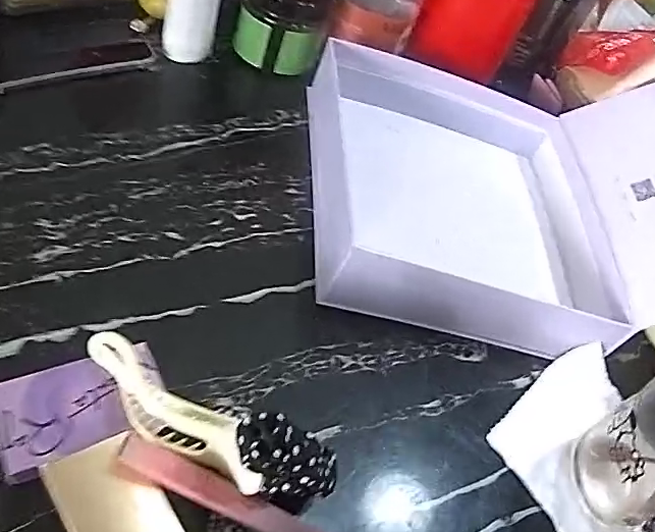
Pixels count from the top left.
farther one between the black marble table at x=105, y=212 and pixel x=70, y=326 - the black marble table at x=105, y=212
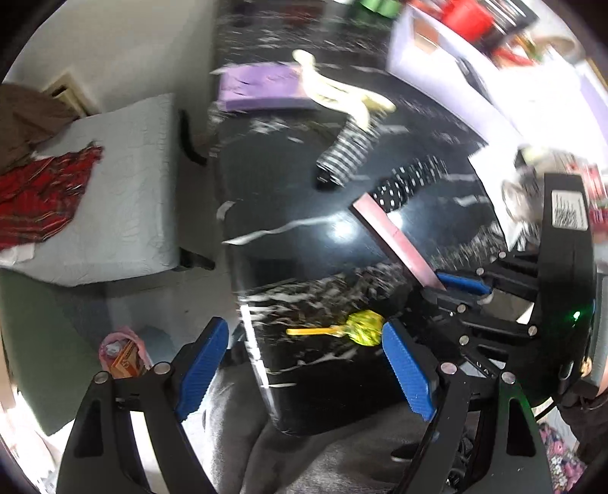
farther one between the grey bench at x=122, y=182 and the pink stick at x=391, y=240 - the grey bench
